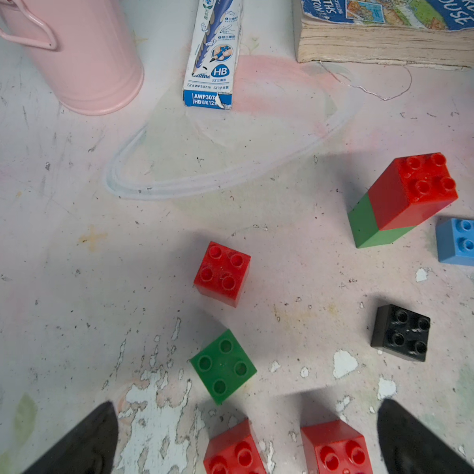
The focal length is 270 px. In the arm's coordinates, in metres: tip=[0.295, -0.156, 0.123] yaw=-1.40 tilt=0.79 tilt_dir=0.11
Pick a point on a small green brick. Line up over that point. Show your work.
Small green brick: pixel (222, 364)
Going straight down, the gripper lands at: (240, 379)
Offset right in the image ~ -0.012 m
Offset up in the image ~ 0.008 m
Image right, in the arm's axes = (cos(yaw), sin(yaw)) = (cos(-1.40), sin(-1.40)) = (0.170, -0.985)
Image up, in the arm's axes = (-sin(yaw), cos(yaw)) = (0.985, 0.170)
Move = offset right * image right + offset up * image up = -0.012 * (0.170, -0.985) + 0.008 * (0.985, 0.170) = (0.006, 0.013) m
Target = tip + move = (0.295, -0.156) + (0.006, 0.013) = (0.301, -0.143) m
Distance to move = sqrt(0.006**2 + 0.013**2) = 0.014 m
Lined up already (within 0.02 m)? 0.014 < 0.02, so yes
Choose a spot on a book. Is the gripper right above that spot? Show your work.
Book: pixel (435, 33)
Going straight down, the gripper lands at: (240, 379)
Offset right in the image ~ 0.189 m
Offset up in the image ~ 0.291 m
Image right, in the arm's axes = (cos(yaw), sin(yaw)) = (cos(-1.40), sin(-1.40)) = (0.170, -0.985)
Image up, in the arm's axes = (-sin(yaw), cos(yaw)) = (0.985, 0.170)
Move = offset right * image right + offset up * image up = 0.189 * (0.170, -0.985) + 0.291 * (0.985, 0.170) = (0.319, -0.137) m
Target = tip + move = (0.295, -0.156) + (0.319, -0.137) = (0.614, -0.293) m
Distance to move = sqrt(0.319**2 + (-0.137)**2) = 0.347 m
Lined up (within 0.02 m)? 0.347 >= 0.02, so no
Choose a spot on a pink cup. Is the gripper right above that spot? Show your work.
Pink cup: pixel (75, 36)
Going straight down, the gripper lands at: (240, 379)
Offset right in the image ~ -0.131 m
Offset up in the image ~ 0.232 m
Image right, in the arm's axes = (cos(yaw), sin(yaw)) = (cos(-1.40), sin(-1.40)) = (0.170, -0.985)
Image up, in the arm's axes = (-sin(yaw), cos(yaw)) = (0.985, 0.170)
Move = offset right * image right + offset up * image up = -0.131 * (0.170, -0.985) + 0.232 * (0.985, 0.170) = (0.206, 0.168) m
Target = tip + move = (0.295, -0.156) + (0.206, 0.168) = (0.501, 0.012) m
Distance to move = sqrt(0.206**2 + 0.168**2) = 0.266 m
Lined up (within 0.02 m)? 0.266 >= 0.02, so no
